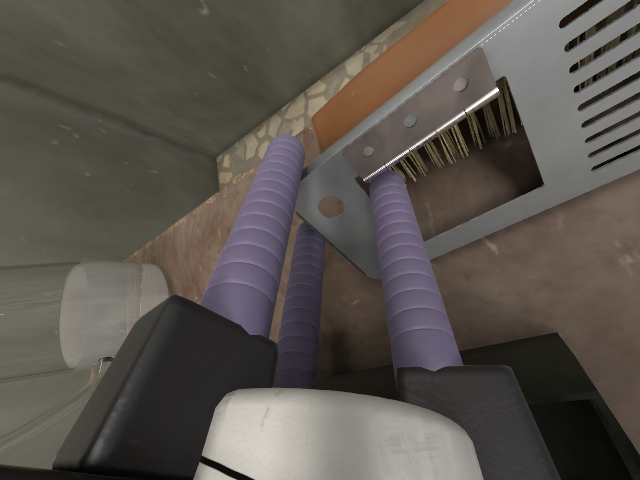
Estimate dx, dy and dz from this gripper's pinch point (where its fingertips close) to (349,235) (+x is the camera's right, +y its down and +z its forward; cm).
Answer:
(1.2, 2.5, 0.5)

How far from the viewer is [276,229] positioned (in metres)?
0.073

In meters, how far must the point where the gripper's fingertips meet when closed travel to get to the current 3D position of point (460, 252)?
0.084

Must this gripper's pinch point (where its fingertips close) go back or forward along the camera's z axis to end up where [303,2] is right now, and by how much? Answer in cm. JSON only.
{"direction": "forward", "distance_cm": 75.8}

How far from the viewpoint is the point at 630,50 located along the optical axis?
0.272 feet

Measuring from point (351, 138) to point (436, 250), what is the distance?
8.0 centimetres

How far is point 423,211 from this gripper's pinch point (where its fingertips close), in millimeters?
65

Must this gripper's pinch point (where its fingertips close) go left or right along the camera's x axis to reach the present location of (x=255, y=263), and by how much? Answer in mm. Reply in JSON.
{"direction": "left", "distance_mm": 20}

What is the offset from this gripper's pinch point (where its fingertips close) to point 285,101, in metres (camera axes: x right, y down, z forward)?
(-0.175, -0.658, 1.169)

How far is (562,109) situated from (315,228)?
109mm

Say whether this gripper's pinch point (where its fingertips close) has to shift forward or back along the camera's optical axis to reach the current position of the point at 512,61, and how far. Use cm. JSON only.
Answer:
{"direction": "back", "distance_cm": 5.2}

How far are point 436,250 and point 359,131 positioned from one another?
0.264 feet

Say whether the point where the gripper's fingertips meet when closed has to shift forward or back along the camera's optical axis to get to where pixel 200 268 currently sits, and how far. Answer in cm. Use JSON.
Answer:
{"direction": "forward", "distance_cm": 15.9}

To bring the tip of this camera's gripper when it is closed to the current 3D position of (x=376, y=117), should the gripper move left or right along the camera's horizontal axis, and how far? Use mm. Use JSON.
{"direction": "right", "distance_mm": 18}

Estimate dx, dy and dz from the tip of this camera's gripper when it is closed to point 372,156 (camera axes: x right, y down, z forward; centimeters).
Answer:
(1.8, -0.7, -2.8)

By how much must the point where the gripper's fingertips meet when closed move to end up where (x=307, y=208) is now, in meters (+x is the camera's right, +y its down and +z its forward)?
(-0.011, 0.012, -0.006)

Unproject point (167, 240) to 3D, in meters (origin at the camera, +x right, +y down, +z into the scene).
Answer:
(-0.200, 0.001, 0.347)

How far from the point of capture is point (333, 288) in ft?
0.640

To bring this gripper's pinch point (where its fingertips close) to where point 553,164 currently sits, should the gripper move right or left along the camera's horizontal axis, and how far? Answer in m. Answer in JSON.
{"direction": "right", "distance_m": 0.092}

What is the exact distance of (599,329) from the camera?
116 millimetres
